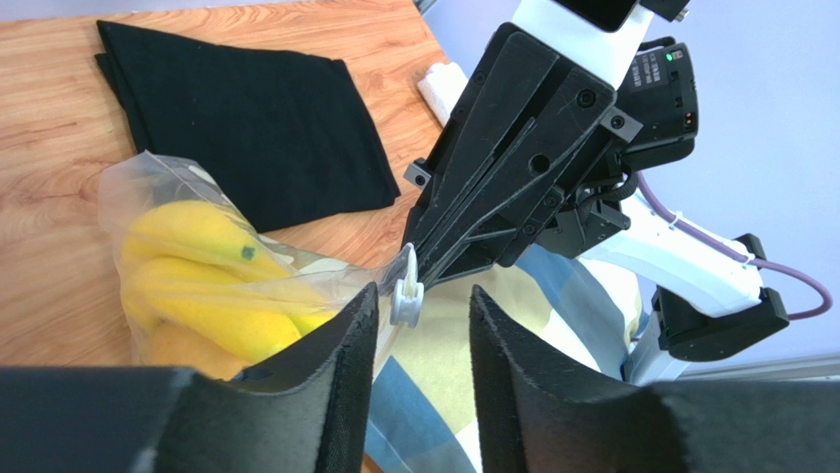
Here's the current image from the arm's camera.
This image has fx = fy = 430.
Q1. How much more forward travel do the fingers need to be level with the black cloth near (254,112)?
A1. Around 32.7 cm.

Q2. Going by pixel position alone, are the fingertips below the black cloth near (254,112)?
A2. Yes.

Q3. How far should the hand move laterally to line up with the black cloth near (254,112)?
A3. Left 19.2 cm.

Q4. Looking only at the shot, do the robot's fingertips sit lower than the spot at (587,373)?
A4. No.

